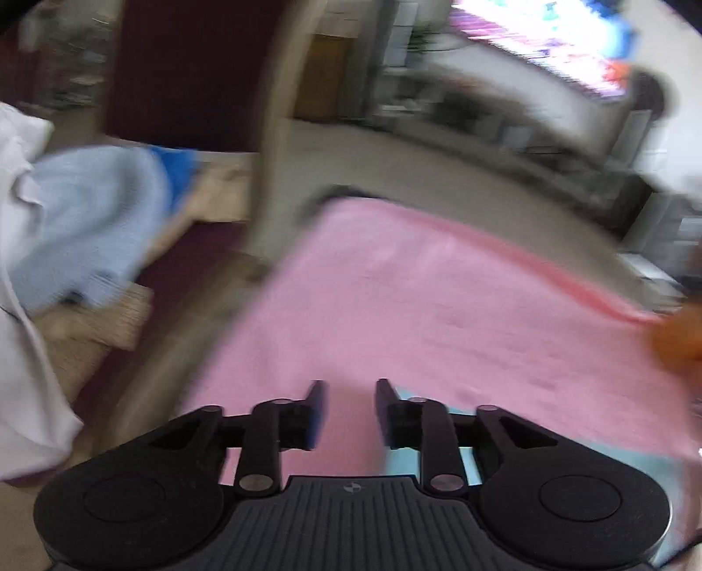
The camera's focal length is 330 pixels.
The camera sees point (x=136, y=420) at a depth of 7.3 in.
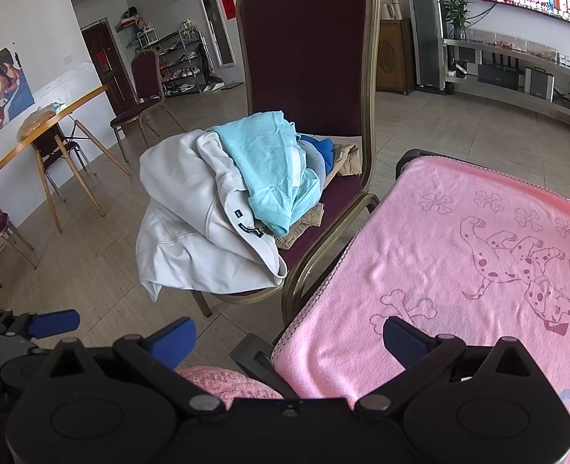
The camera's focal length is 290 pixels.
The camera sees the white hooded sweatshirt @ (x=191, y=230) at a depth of 16.9 in.
